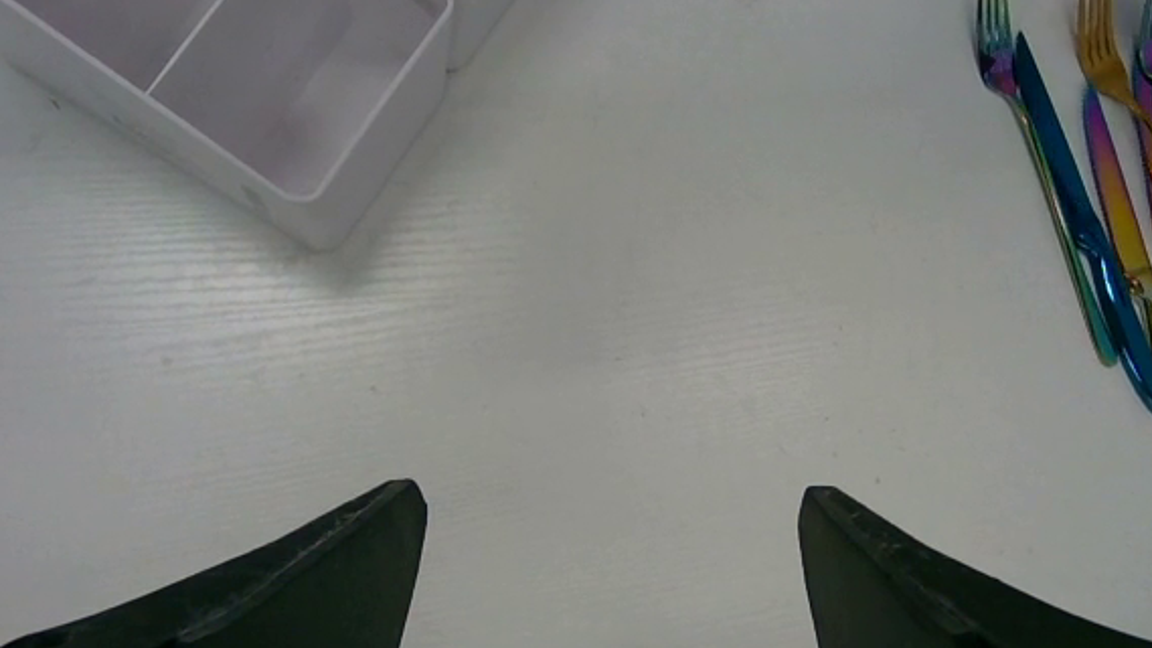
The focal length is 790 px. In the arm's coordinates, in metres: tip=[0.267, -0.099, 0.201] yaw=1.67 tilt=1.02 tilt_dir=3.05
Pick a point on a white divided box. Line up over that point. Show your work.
White divided box: at (268, 47)
Spot straight below the gripper: (498, 497)
Error right in the picture ~ -0.088 m
Error up in the picture ~ 0.152 m
Picture right, in the arm's axes = (cos(yaw), sin(yaw)) = (cos(1.67), sin(1.67)) = (-0.099, 0.995)
Picture up, in the arm's axes = (-sin(yaw), cos(yaw)) = (-0.995, -0.099)
Move = error right * picture right + error up * picture up = -0.088 * (-0.099, 0.995) + 0.152 * (-0.995, -0.099) = (-0.143, -0.103) m
New position = tip + move = (0.267, -0.099) + (-0.143, -0.103) = (0.124, -0.202) m
Length of the move = sqrt((-0.143)**2 + (-0.103)**2) = 0.176 m
Lined up to begin with (within 0.02 m)? 0.176 >= 0.02, so no
